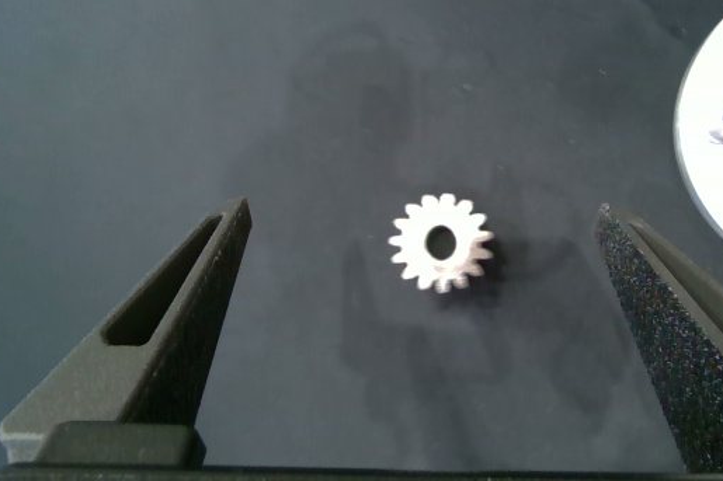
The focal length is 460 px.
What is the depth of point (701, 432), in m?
0.082
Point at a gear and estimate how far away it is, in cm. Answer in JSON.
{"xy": [445, 213], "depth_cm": 19.5}
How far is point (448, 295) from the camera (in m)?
0.216
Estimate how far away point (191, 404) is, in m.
0.088
